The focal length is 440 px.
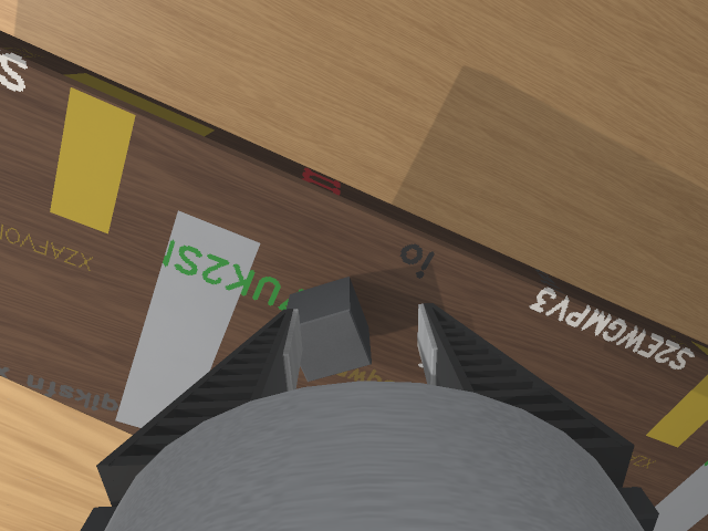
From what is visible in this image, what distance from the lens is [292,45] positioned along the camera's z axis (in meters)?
0.81

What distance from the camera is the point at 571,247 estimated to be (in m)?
1.00

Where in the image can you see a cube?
(331, 330)

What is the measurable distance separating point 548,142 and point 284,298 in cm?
84.1

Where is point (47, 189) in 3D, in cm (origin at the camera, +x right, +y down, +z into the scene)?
(-14.4, -3.5, 20.4)

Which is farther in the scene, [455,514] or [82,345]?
[82,345]

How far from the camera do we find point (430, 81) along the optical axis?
2.765 feet

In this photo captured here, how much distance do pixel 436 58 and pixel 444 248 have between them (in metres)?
0.72

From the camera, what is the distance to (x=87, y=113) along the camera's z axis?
19.0 cm

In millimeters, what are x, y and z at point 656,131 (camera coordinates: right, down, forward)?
(619, -275, 892)

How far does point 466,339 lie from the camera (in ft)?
0.38

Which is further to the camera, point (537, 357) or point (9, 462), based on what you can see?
point (9, 462)

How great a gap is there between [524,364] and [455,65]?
731 millimetres

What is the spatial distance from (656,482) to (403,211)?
0.870 feet

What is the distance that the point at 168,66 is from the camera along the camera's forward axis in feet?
2.70

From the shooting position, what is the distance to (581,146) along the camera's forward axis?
0.90 m

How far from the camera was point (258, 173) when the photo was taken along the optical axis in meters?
0.20

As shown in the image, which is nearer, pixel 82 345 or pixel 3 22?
pixel 82 345
